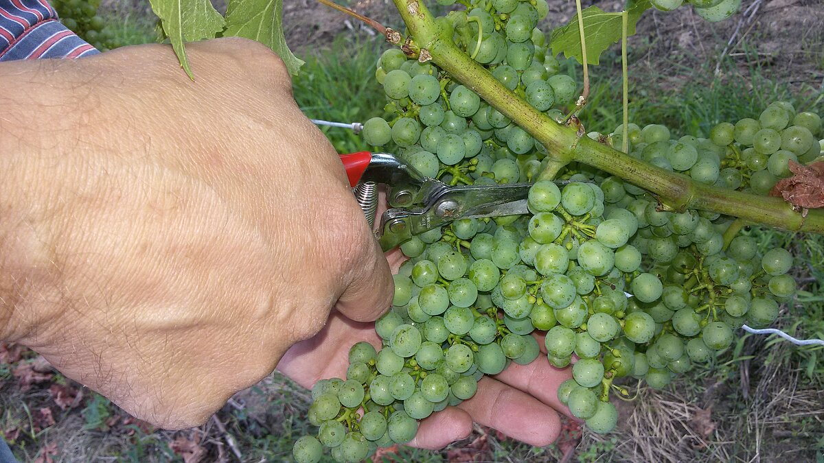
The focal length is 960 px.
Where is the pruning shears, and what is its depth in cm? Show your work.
Position in the image: (423, 197)
Edges: (350, 184), (527, 211)
Size in the image = √((527 - 350)² + (211 - 184)²) = 179 px
Real size ≈ 8.5 cm
Distance = focal length · real size / size in the image = 960 · 8.5 / 179 = 45.6 cm
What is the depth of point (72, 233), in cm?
36.5
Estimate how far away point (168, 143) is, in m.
0.378
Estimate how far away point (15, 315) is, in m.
0.375
